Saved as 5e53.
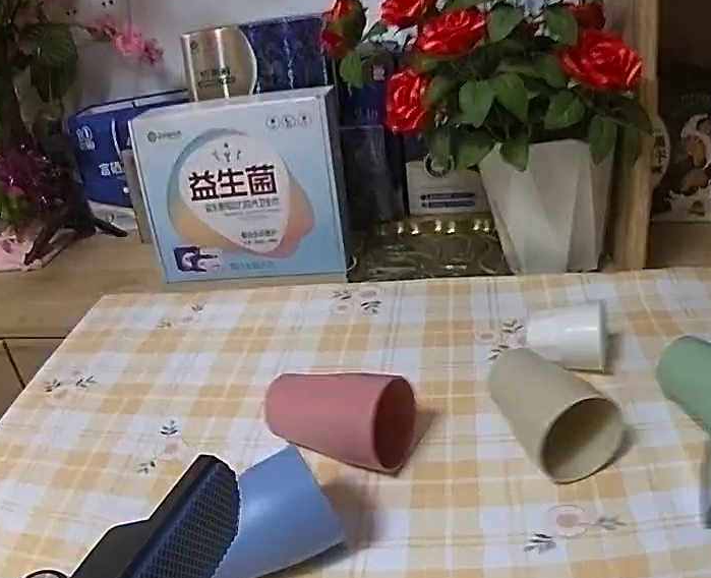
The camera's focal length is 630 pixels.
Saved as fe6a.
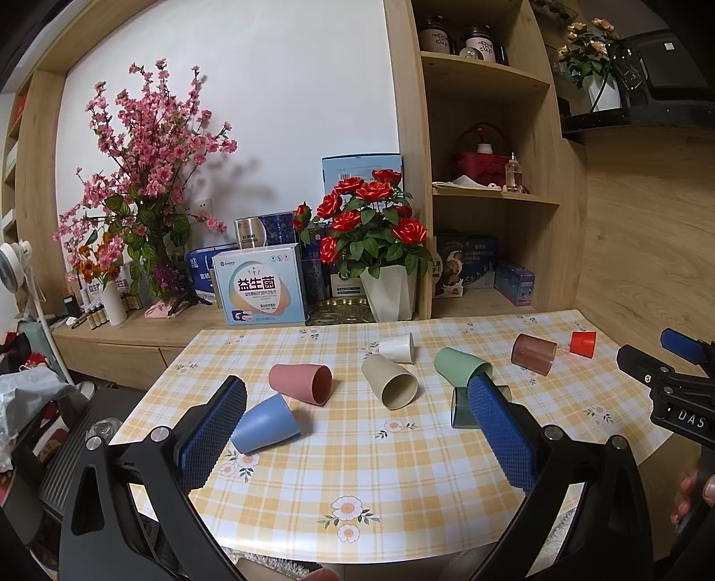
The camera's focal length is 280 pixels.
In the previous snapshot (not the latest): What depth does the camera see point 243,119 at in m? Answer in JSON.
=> {"answer_m": 0.753}
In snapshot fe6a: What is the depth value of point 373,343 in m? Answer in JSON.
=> {"answer_m": 0.657}
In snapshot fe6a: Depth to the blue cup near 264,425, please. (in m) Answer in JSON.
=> {"answer_m": 0.354}
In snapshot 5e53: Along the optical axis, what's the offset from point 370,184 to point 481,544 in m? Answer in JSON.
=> {"answer_m": -0.533}
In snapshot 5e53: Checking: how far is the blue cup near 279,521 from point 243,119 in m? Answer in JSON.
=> {"answer_m": 0.532}
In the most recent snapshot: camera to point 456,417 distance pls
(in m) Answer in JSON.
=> {"answer_m": 0.364}
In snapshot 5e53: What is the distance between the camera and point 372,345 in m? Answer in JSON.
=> {"answer_m": 0.617}
